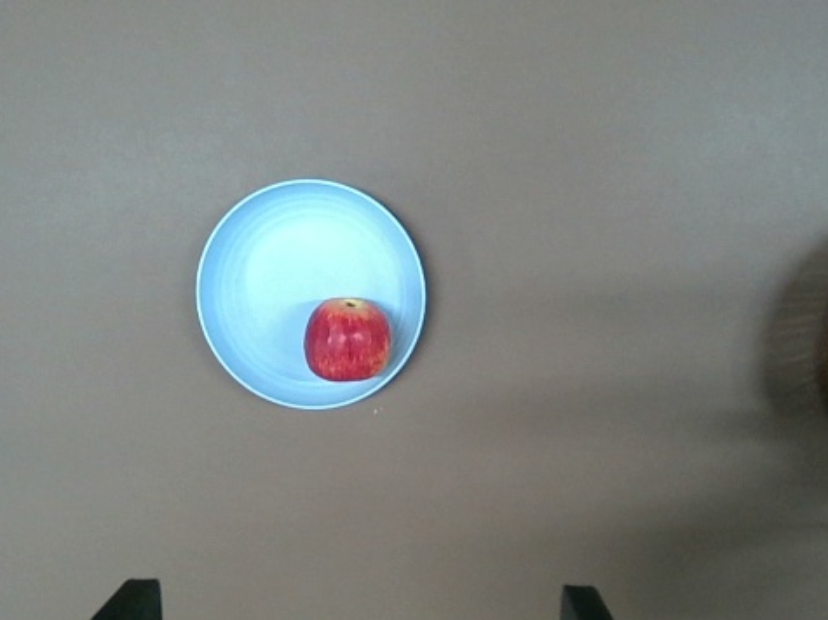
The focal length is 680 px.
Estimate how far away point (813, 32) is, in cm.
54.8
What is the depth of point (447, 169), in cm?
58.1
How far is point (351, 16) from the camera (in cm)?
55.8
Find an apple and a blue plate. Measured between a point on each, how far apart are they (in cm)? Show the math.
Apple: pixel (349, 340), depth: about 54.8 cm
Blue plate: pixel (279, 258), depth: about 59.6 cm
Difference across the image: about 9.9 cm
Depth difference = 59.6 - 54.8 = 4.8 cm
Total distance = sqrt(difference across the image^2 + depth difference^2) = sqrt(9.9^2 + 4.8^2) = 11.0 cm
